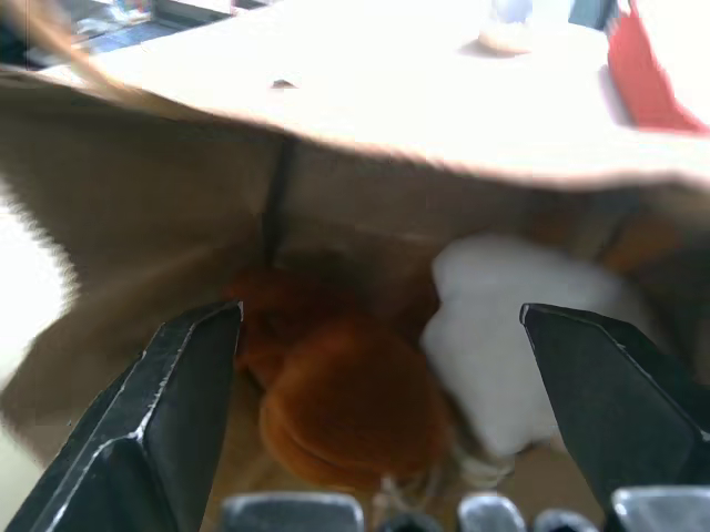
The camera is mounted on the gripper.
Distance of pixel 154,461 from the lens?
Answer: About 5.8cm
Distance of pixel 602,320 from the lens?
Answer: About 7.9cm
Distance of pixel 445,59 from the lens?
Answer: About 46.2cm
